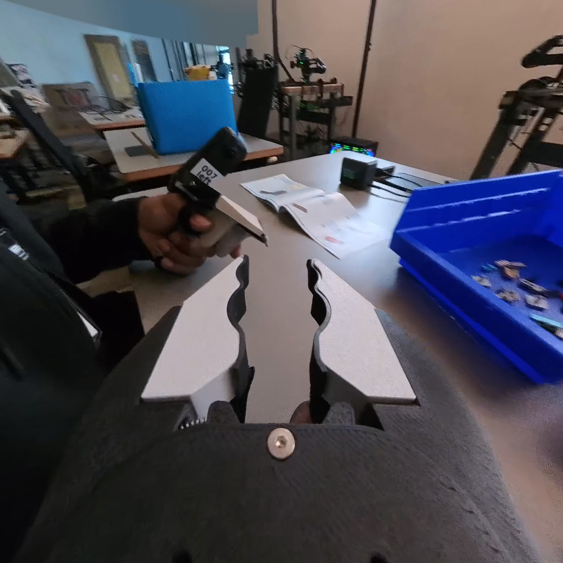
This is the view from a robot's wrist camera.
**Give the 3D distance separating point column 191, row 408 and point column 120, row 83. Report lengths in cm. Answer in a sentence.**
A straight line from point column 191, row 408 to point column 120, row 83 would be 694 cm long.

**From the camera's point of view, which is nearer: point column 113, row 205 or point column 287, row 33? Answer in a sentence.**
Between point column 113, row 205 and point column 287, row 33, the lens is nearest to point column 113, row 205.

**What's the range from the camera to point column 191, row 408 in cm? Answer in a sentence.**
Looking through the camera, point column 191, row 408 is about 6 cm away.

